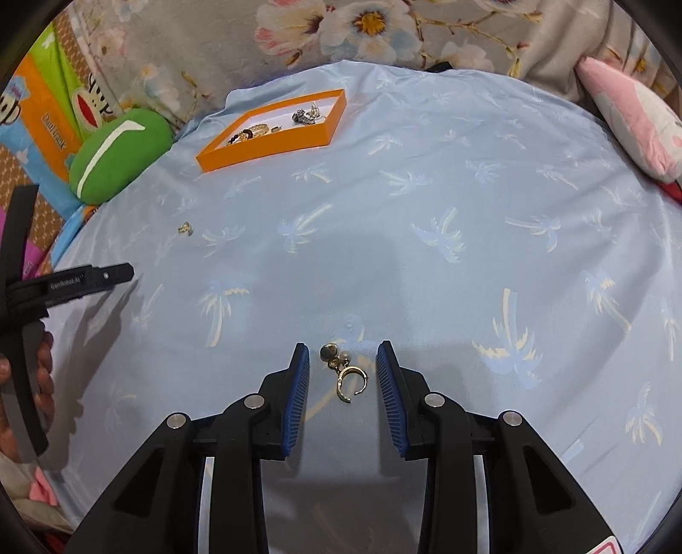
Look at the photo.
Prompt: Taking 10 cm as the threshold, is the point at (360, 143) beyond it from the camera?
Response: yes

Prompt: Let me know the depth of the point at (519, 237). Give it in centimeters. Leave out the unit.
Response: 15.4

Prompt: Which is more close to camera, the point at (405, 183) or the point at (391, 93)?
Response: point at (405, 183)

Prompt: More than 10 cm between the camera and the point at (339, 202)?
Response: yes

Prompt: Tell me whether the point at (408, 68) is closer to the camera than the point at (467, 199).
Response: no

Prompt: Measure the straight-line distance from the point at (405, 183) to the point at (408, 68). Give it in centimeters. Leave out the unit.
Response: 48.5

